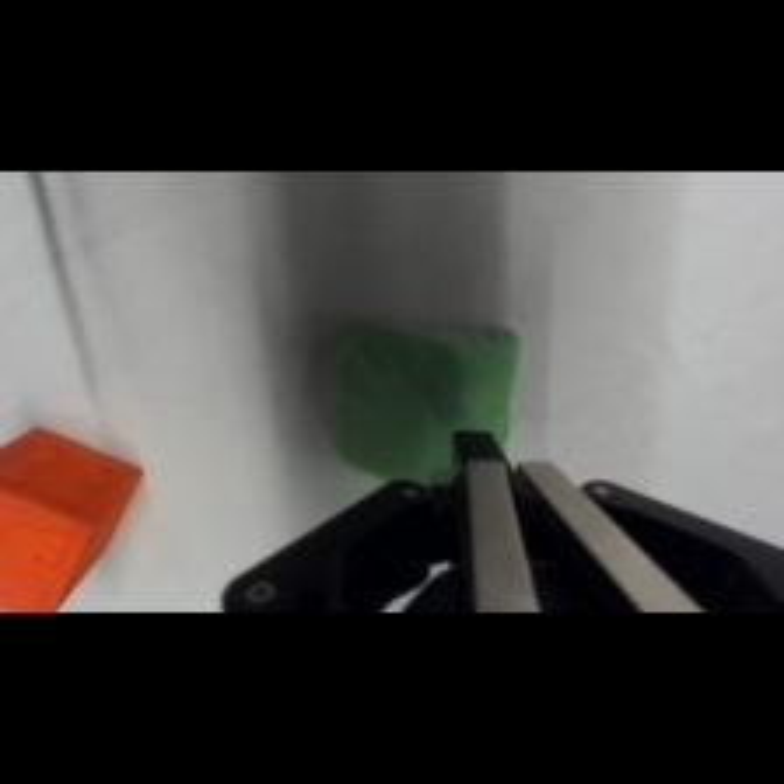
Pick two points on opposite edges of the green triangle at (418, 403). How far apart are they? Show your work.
True size ≈ 8.7 cm
Opposite edges: (334, 399), (509, 409)
Size in pixels = √((509 - 334)² + (409 - 399)²) = 175 px
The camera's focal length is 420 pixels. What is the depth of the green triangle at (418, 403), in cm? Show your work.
Distance = focal length · true size / size in pixels = 420 · 8.7 / 175 = 20.9 cm
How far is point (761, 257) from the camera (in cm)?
24.6
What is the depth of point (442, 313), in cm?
22.7
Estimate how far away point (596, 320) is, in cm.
24.1
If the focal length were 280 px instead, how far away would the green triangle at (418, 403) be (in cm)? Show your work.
Distance = focal length · true size / size in pixels = 280 · 8.7 / 175 = 13.9 cm
